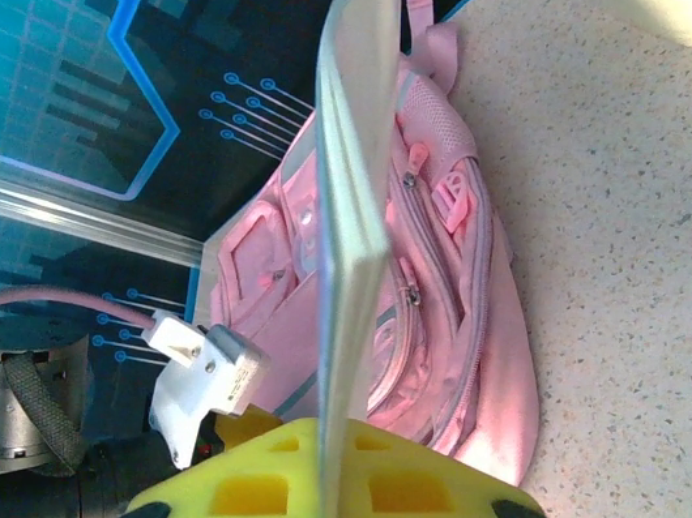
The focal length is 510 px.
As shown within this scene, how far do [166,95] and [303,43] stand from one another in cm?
19.0

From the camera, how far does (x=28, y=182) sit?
768 mm

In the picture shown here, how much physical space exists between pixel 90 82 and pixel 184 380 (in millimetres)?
465

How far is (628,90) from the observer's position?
31.7 cm

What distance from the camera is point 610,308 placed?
288mm

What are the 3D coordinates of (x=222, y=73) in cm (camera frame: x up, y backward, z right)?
(21.5, -58.3, -14.3)

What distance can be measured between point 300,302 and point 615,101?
0.867 feet

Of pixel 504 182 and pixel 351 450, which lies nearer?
pixel 351 450

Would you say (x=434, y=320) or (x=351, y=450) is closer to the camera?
(x=351, y=450)

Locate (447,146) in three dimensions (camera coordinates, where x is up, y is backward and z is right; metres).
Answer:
(0.079, -0.362, 0.071)

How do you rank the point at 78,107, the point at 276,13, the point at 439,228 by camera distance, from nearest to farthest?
the point at 439,228 → the point at 276,13 → the point at 78,107

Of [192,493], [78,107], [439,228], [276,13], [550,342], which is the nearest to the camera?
[192,493]

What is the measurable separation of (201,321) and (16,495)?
1.922 feet

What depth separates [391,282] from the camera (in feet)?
1.129

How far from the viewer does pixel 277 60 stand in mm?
566

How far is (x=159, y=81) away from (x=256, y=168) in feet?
0.617

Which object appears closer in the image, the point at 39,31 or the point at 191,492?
the point at 191,492

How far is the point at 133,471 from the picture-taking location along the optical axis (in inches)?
10.63

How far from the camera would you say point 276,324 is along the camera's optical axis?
0.452 meters

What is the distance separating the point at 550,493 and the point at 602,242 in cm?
14.5

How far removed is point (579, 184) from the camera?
327 millimetres

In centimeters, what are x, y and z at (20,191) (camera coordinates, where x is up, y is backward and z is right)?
(10.7, -77.3, -51.2)

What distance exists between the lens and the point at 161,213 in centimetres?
85.0
